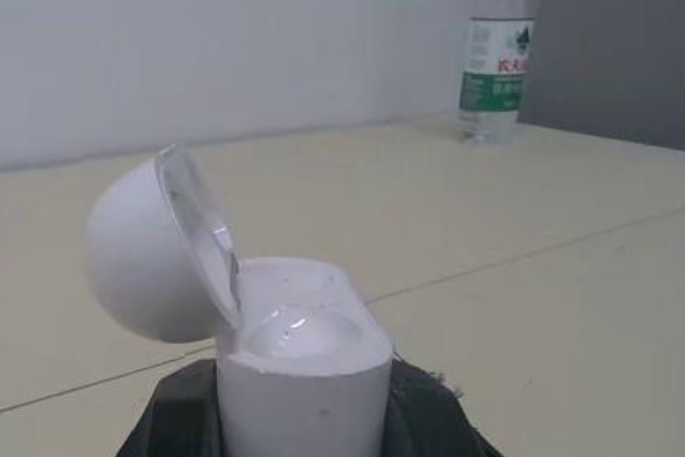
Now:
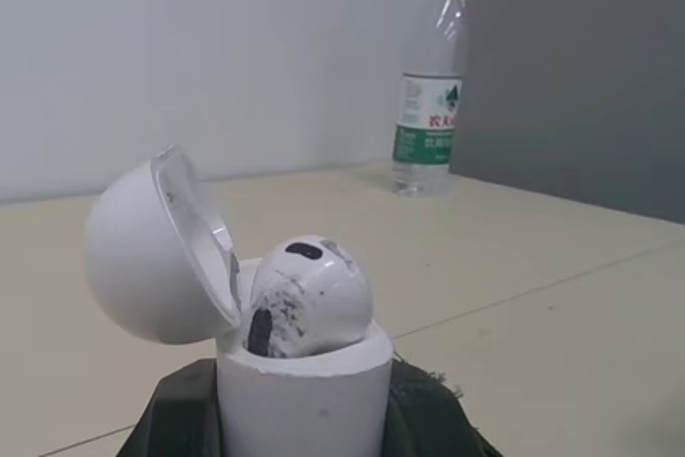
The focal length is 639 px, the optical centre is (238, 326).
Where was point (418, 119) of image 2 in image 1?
[486, 64]
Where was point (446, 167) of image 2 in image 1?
[515, 114]
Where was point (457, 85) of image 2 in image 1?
[528, 26]
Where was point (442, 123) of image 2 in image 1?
[512, 68]
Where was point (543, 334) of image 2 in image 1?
[609, 288]
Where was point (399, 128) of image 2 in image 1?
[466, 75]
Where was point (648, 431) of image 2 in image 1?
out of view
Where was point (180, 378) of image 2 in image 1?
on the gripper
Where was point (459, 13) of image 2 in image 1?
out of view
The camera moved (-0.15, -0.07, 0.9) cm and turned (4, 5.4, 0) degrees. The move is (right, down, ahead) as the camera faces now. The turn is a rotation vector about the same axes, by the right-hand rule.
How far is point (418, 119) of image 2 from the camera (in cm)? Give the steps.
In image 1: (486, 64)
Lens distortion: small
Corrected for the turn = (486, 64) rotated by (-4, -5.4, 0) degrees = (414, 122)
Disparity in x = 414 - 418 = -4 px, too small to triangulate
Estimated depth ≈ 70.0 cm
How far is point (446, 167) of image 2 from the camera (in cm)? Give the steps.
In image 1: (515, 114)
Lens distortion: small
Corrected for the turn = (515, 114) rotated by (-4, -5.4, 0) degrees = (441, 169)
Disparity in x = 441 - 446 = -5 px, too small to triangulate
Estimated depth ≈ 73.8 cm
